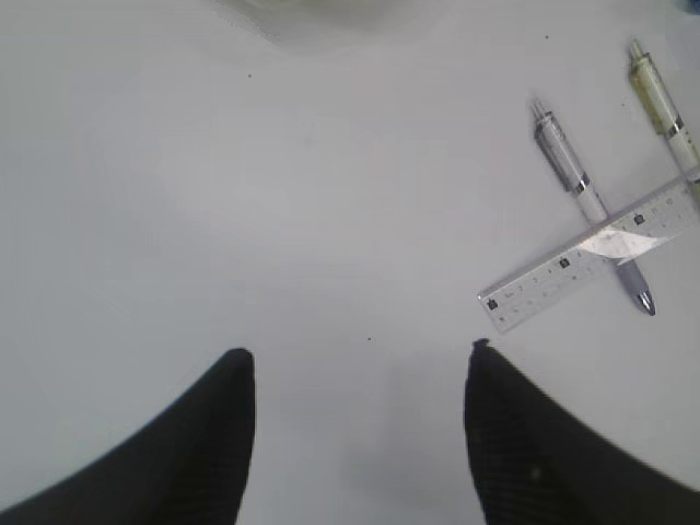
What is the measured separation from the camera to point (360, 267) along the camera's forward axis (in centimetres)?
33.1

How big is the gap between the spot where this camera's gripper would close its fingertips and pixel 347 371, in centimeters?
21.4

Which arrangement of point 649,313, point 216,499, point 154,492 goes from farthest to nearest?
point 649,313 → point 216,499 → point 154,492

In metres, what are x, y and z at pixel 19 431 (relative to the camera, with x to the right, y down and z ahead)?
(-0.201, 0.113, 0.329)

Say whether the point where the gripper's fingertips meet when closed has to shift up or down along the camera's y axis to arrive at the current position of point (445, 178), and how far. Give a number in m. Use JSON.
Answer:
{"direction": "up", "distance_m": 0.072}

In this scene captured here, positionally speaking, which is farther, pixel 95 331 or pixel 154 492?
pixel 95 331

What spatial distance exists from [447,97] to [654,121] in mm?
126

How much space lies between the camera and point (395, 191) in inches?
13.08

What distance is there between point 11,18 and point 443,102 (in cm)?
27.3

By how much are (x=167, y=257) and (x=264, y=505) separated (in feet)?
0.53

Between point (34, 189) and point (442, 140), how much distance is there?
253mm

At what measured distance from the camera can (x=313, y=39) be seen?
0.34 metres

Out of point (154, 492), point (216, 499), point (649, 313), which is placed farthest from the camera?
point (649, 313)

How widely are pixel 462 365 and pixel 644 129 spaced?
0.18 meters

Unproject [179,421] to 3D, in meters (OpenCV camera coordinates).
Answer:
(-0.027, 0.028, 0.086)

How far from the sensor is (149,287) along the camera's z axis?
331mm

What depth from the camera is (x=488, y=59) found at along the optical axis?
33.5cm

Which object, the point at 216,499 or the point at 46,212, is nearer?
the point at 216,499

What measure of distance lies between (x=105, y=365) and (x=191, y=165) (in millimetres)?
133

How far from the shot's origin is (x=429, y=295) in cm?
33.0

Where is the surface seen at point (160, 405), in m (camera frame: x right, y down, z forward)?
(-0.116, 0.098, 0.329)

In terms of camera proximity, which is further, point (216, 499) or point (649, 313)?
point (649, 313)

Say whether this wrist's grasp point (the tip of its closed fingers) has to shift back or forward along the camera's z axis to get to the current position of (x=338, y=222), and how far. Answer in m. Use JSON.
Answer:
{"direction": "forward", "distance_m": 0.211}

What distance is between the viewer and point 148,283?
1.087 feet

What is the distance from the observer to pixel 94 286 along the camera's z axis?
0.33 m

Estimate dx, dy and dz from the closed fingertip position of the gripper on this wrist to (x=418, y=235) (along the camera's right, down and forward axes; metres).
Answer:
(0.039, -0.037, 0.211)

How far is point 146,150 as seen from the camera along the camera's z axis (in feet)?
1.09
